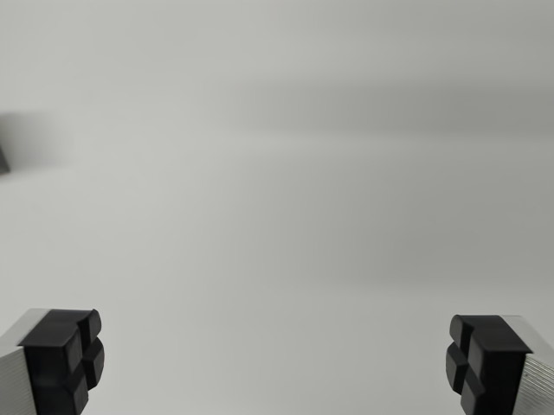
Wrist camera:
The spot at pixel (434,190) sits 44.7 cm from the camera.
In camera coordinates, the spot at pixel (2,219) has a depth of 44.6 cm.
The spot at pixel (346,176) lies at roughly 44.3 cm from the camera.
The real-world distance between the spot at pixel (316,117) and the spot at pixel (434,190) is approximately 14.2 cm.
